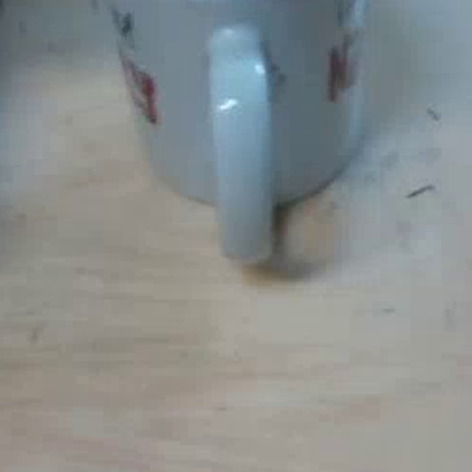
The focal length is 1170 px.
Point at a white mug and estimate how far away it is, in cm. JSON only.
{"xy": [229, 20], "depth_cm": 33.7}
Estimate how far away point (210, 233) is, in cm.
40.8
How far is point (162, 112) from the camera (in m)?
0.384
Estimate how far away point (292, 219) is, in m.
0.408
